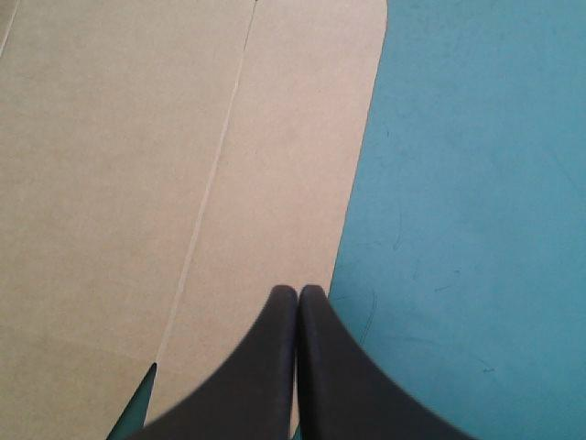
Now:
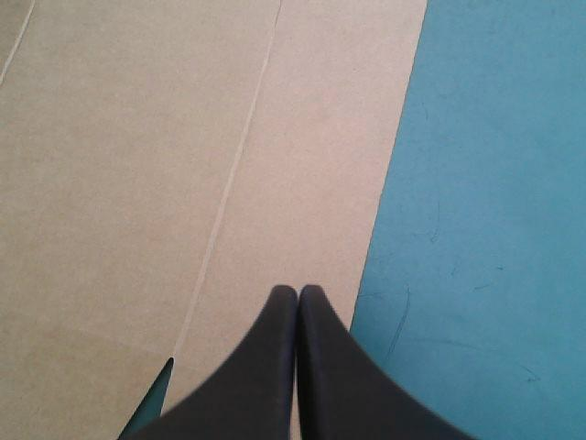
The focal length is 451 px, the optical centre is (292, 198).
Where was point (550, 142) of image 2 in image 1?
[498, 155]
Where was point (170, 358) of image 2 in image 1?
[154, 364]
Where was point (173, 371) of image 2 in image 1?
[157, 375]
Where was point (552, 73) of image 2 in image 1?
[499, 92]
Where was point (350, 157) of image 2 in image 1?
[317, 172]
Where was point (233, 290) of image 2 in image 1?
[211, 299]
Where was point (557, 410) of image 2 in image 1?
[508, 399]
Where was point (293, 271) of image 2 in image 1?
[267, 280]
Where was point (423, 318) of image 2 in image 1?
[387, 319]
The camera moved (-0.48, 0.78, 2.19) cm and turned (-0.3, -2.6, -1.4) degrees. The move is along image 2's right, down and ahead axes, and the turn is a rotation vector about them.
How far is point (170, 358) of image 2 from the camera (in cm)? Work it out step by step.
Same point in image 1: (154, 364)
Lens distortion: small
Without the rotation = (154, 364) rotated by (0.3, 2.6, 1.4) degrees = (172, 356)
Disparity in x = 172 − 170 = 2 px, too small to triangulate
Depth by eye ≈ 26.8 cm
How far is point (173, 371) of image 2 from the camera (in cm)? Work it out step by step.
Same point in image 1: (157, 375)
Lens distortion: small
Without the rotation = (157, 375) rotated by (0.3, 2.6, 1.4) degrees = (175, 367)
Disparity in y = 367 − 371 = -4 px, too small to triangulate
Depth by eye ≈ 27.2 cm
